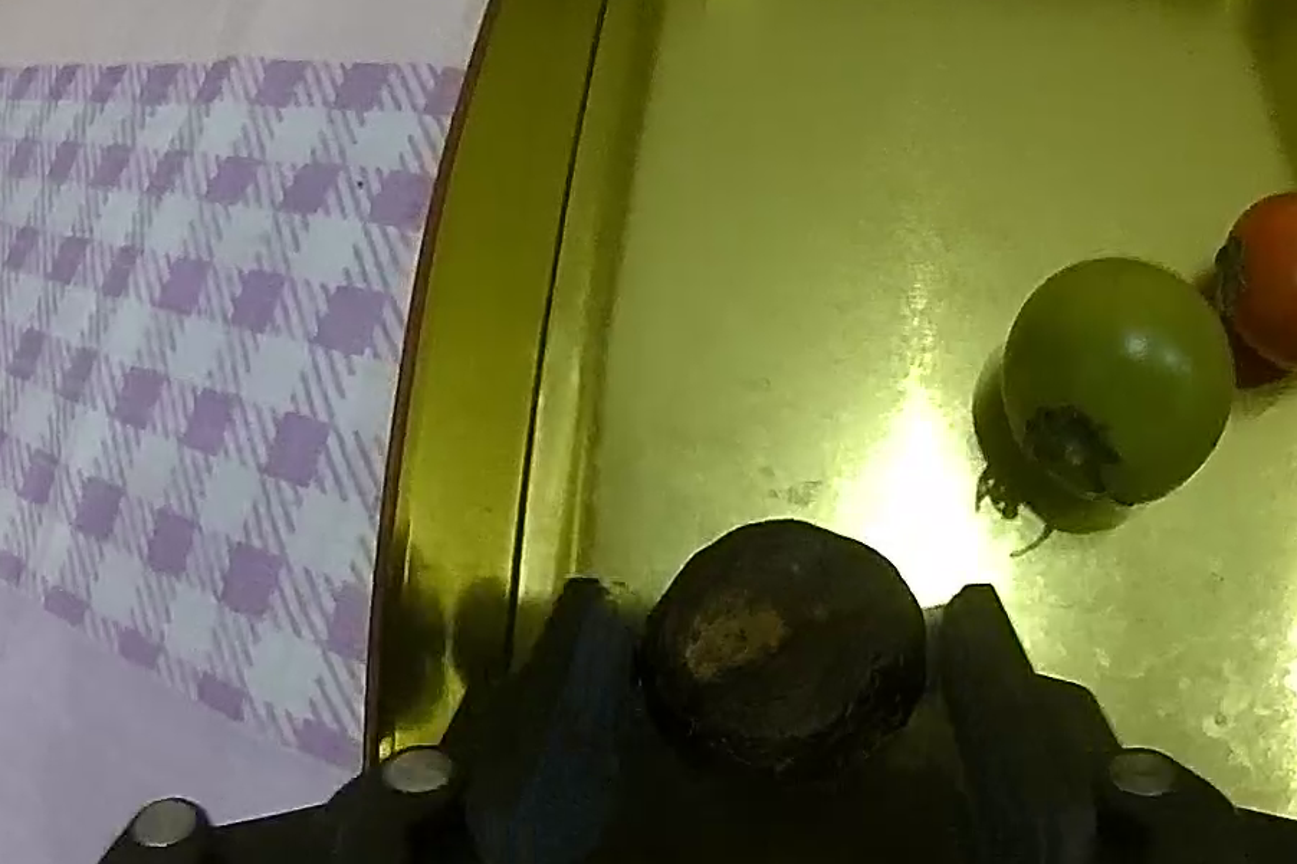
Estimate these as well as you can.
**Which way, leftward or rightward in the camera's view, must the green tomato at (1125, 377) be slid to knock into the dark fruit at (785, 646)?**
leftward

**If objects are stored in an array ordered by image column, with index 0 at the left, which gets index 0: the dark fruit at (785, 646) or the green tomato at (1125, 377)?**
the dark fruit

